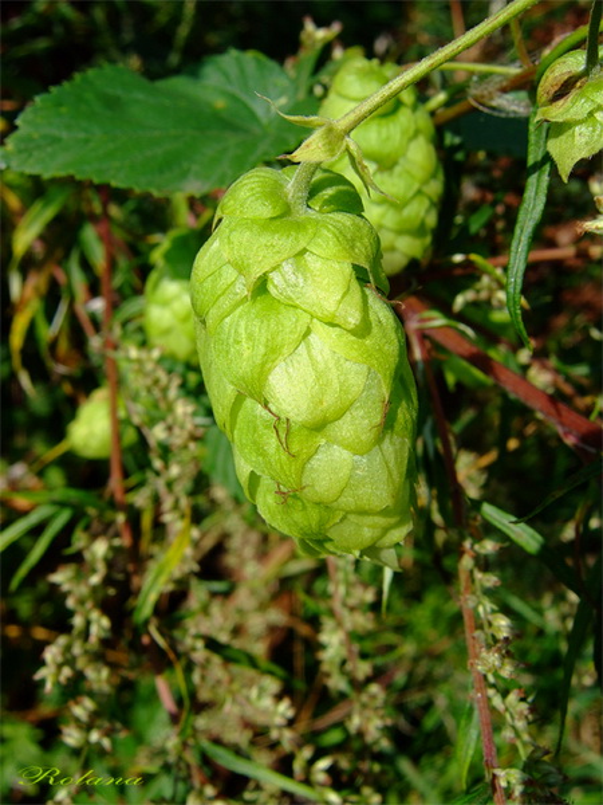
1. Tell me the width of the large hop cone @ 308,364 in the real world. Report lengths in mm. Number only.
22
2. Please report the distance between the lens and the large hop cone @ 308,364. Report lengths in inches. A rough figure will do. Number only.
5
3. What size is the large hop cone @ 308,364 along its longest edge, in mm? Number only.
43
